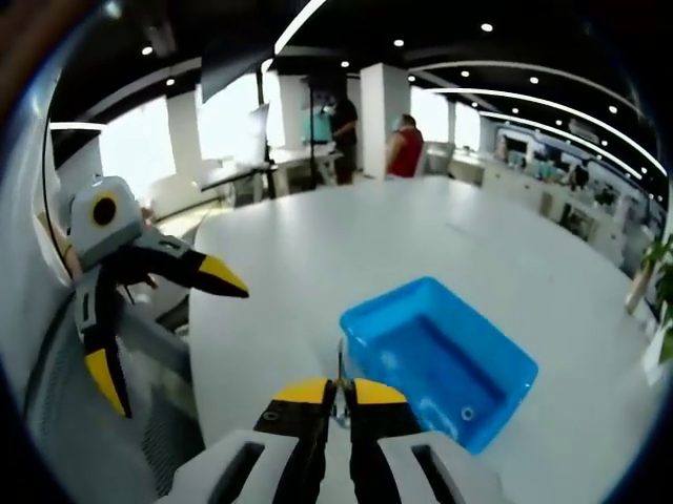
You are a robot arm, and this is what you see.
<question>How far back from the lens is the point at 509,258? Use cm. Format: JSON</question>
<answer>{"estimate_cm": 36.9}</answer>
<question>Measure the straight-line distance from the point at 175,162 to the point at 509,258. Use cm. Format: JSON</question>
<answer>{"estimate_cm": 436.5}</answer>
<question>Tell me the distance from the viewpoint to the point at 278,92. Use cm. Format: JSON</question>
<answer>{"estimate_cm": 293.3}</answer>
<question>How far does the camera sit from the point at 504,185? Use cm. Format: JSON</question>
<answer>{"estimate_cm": 186.7}</answer>
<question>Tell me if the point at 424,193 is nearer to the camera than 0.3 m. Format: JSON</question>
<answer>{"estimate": false}</answer>
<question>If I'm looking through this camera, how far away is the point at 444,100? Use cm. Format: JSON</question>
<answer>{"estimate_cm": 358.1}</answer>
